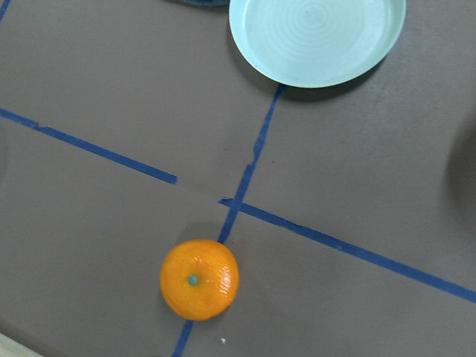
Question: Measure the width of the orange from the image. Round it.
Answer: 7 cm

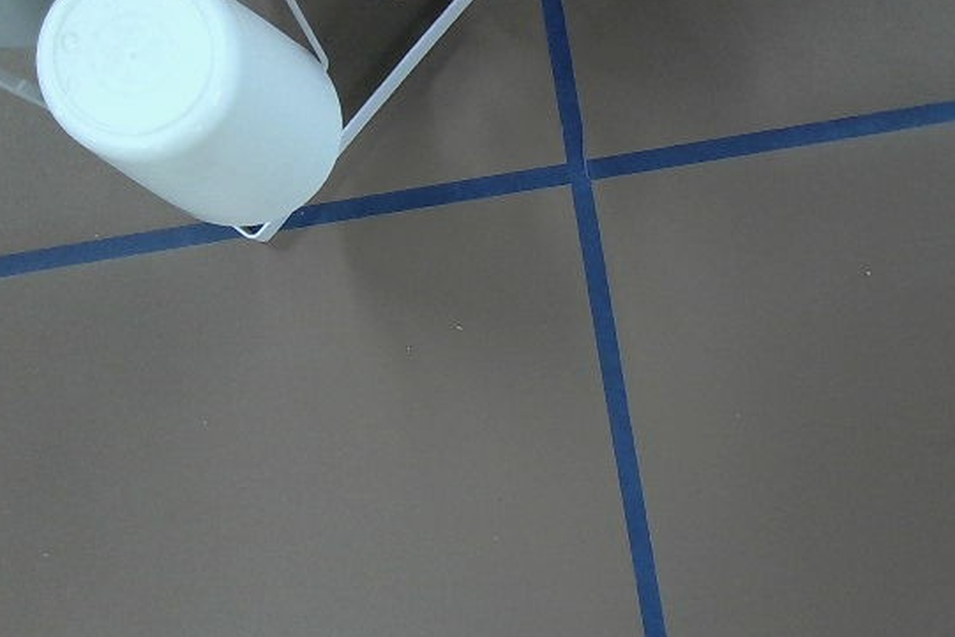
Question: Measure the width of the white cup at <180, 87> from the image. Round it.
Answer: 6 cm

